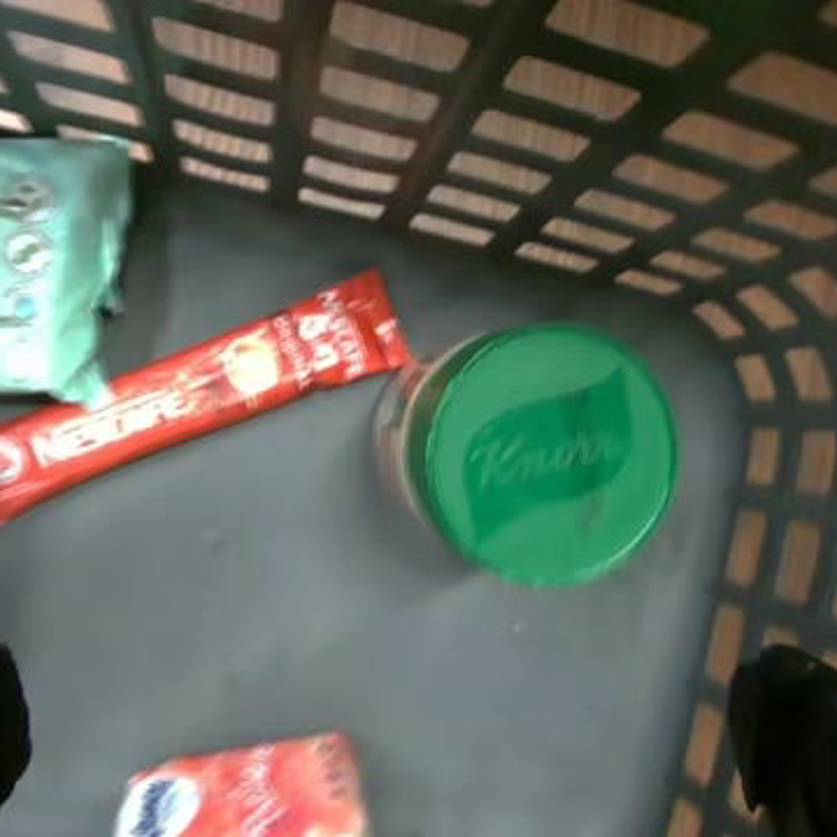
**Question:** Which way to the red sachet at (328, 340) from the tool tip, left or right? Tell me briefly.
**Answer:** Left, I think.

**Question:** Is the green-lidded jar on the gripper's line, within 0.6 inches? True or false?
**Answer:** False.

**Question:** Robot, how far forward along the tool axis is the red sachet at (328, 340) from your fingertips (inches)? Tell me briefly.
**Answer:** 6.5 inches from the fingertips.

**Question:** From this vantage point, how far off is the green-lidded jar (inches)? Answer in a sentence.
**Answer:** The camera is 7.1 inches from the green-lidded jar.

